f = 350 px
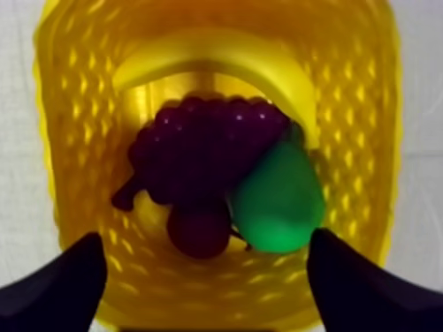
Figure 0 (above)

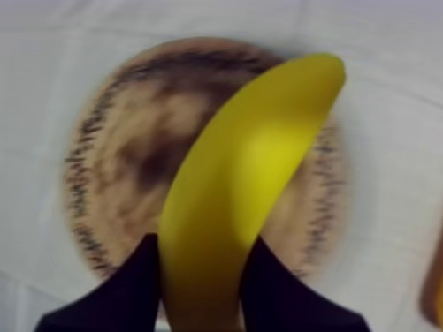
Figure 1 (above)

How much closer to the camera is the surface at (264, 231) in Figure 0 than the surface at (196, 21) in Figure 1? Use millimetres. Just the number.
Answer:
134
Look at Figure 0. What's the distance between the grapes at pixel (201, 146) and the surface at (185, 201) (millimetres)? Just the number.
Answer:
39
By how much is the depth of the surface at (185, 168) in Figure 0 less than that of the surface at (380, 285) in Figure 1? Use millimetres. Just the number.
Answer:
129
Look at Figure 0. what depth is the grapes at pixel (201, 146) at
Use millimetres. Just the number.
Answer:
212
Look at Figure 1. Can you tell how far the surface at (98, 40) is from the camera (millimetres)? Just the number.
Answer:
364
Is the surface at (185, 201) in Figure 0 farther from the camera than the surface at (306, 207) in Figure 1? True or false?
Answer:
false
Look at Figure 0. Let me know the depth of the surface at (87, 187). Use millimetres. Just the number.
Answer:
185
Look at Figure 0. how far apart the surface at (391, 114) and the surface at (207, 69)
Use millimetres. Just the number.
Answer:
126
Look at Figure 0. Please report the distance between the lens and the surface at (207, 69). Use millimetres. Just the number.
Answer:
232
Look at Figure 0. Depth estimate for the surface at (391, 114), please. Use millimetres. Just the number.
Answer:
167
